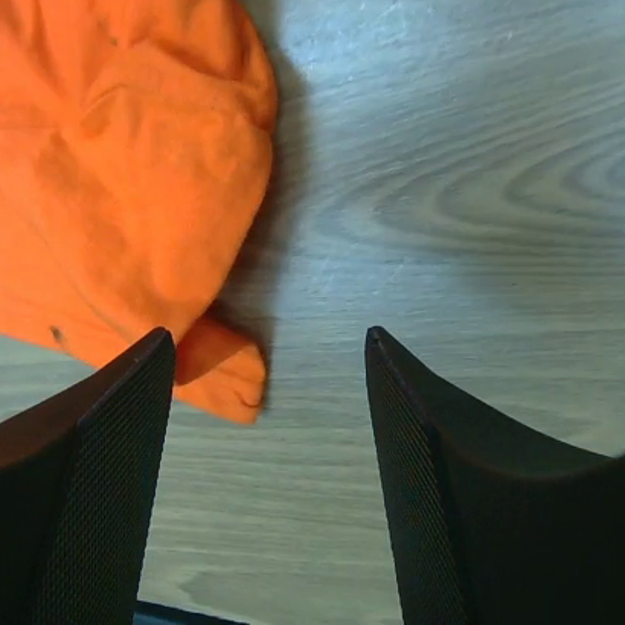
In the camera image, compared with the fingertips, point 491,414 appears lower.
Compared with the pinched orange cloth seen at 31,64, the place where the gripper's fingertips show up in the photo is lower.
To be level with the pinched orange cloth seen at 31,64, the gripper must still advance 12.3 centimetres.
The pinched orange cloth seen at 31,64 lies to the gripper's left.
